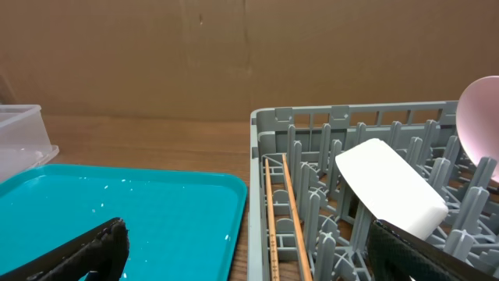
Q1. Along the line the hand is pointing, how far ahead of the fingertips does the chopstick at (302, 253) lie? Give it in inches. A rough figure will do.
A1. For the fingertips to be even with the chopstick at (302, 253), the arm must advance 4 inches.

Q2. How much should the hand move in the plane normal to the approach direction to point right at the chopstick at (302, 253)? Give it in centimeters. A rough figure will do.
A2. To line the gripper up with the chopstick at (302, 253) in its own frame, it should move 5 centimeters to the right and 13 centimeters down.

